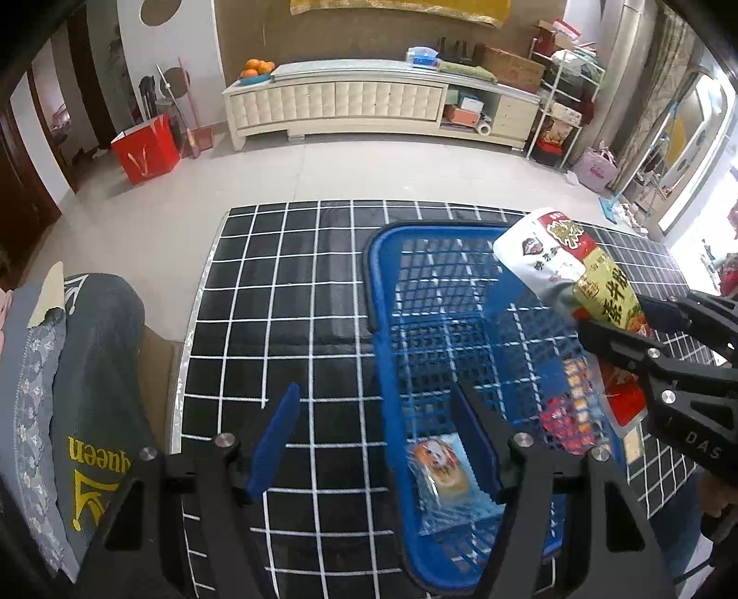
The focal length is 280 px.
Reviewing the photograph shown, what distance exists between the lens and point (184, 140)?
4.094ft

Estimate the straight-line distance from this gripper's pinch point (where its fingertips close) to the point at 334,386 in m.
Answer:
0.163

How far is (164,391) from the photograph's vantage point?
515 millimetres

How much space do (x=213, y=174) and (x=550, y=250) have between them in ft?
5.095

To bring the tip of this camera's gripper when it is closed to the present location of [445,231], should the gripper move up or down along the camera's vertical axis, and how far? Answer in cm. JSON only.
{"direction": "up", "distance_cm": 9.9}

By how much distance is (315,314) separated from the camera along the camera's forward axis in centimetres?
32.2

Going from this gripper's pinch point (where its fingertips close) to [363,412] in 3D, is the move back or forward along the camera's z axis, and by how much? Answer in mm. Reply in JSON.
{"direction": "forward", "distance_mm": 141}

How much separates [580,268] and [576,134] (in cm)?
191.5

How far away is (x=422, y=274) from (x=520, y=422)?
0.645 ft

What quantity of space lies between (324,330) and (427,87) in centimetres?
142.7

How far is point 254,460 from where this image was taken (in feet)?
0.219

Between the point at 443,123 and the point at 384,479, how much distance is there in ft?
5.500

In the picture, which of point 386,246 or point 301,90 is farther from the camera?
point 301,90

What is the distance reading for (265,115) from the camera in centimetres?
114.6

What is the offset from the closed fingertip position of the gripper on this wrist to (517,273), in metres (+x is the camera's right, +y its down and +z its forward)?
(0.075, -0.053, 0.003)

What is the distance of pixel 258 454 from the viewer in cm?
6.9

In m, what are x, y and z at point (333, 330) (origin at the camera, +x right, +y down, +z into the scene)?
(-0.045, 0.023, 0.314)

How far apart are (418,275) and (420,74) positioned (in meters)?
1.366

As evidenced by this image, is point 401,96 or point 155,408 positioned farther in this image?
point 401,96

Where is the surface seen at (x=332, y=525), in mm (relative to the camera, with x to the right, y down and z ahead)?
(-39, 206, 211)

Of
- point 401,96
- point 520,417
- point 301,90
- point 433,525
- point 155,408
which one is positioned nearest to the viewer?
point 433,525

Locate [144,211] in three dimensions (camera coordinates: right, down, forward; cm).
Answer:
(-120.9, -51.4, 105.7)

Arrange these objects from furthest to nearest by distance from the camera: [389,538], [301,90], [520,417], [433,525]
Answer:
[301,90], [520,417], [389,538], [433,525]

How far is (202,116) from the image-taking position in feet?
4.211

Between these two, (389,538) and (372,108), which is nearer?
(389,538)

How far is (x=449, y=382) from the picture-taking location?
291mm

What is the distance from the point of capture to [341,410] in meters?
0.271
